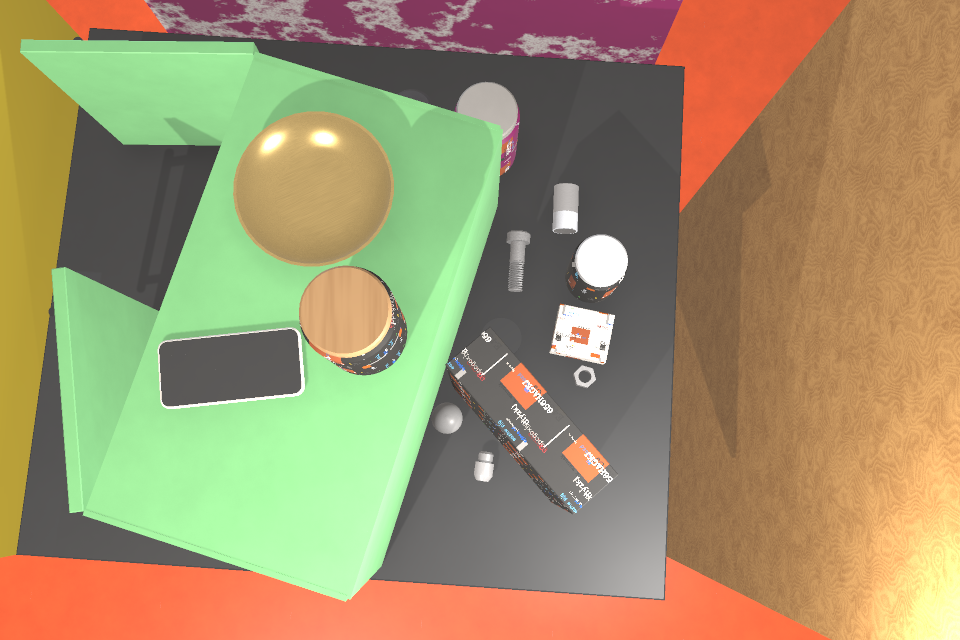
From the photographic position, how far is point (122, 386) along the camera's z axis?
105.8cm

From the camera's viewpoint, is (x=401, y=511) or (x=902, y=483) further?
(x=401, y=511)

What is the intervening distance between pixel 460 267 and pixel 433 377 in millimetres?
159

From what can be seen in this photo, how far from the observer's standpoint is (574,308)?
3.969 feet

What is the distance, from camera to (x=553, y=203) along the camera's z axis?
1.24m

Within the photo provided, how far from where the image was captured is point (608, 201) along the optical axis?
125.9cm

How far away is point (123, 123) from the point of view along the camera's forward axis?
118.8 cm

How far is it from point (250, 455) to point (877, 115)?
0.75m

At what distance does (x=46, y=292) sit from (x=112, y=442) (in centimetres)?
48.1

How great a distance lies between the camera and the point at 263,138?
93.6 cm

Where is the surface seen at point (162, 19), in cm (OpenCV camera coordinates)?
(-53.5, -50.7, 157.4)

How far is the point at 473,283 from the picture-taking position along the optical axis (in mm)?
1242

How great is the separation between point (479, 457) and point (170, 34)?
28.40 inches

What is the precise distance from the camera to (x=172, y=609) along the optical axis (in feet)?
6.84

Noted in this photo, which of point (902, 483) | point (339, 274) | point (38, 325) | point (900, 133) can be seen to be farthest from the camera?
point (38, 325)

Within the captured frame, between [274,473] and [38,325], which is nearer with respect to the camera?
[274,473]

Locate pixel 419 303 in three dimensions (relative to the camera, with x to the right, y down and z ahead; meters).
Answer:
(-0.061, -0.017, 0.941)
